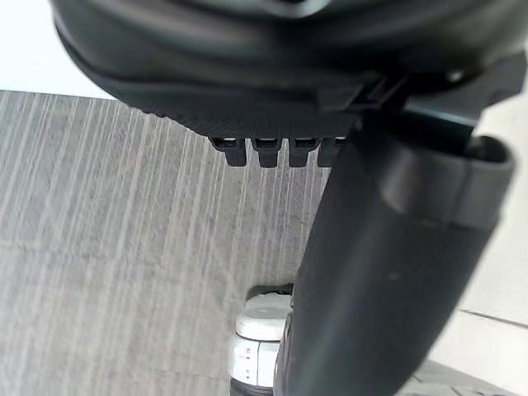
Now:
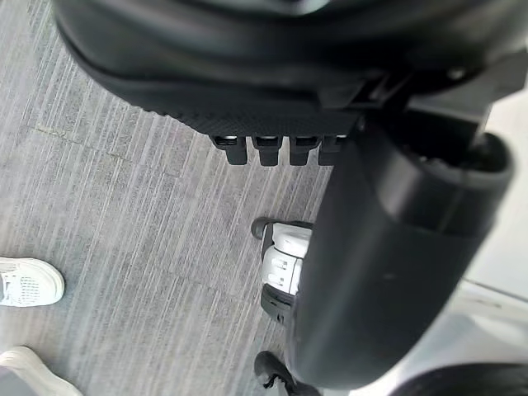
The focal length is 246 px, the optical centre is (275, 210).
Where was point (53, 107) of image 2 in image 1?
[11, 219]
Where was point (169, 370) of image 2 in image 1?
out of view
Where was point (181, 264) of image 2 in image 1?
[175, 358]
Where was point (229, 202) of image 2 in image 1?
[218, 278]
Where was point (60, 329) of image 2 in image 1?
out of view
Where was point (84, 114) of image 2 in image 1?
[47, 220]
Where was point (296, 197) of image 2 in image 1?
[282, 259]
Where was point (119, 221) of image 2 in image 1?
[98, 326]
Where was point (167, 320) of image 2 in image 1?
out of view
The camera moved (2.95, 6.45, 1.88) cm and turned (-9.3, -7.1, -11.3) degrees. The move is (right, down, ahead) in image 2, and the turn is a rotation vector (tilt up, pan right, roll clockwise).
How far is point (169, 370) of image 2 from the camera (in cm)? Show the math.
Same point in image 1: out of view, so can't triangulate
Estimated depth ~ 63.2 cm
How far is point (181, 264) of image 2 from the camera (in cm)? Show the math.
Same point in image 1: (175, 358)
Lens distortion: small
Corrected for the turn = (175, 358) rotated by (9.3, 7.1, 11.3) degrees = (195, 287)
Shift in y = 287 - 264 = 23 px
Pixels from centre = 287 - 210 = 77 px
Depth = (focal length * move down - pixels from centre * move ahead) / shift = (246 * 6.45 - 77 * 1.88) / 23 = (1586.7 - 144.76) / 23 = 1441.94 / 23 = 62.7 cm
